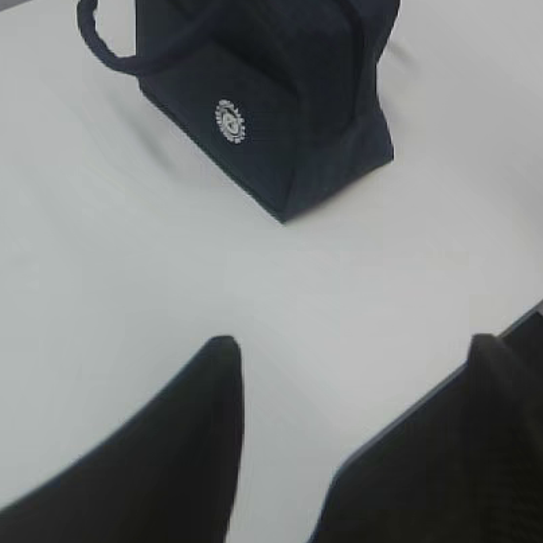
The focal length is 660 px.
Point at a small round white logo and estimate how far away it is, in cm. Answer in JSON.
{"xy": [230, 122], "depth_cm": 49.2}
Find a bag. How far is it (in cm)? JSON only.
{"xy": [266, 4], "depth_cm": 40.0}
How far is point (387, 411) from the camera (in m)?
0.428
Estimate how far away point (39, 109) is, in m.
0.582
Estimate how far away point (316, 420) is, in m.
0.423
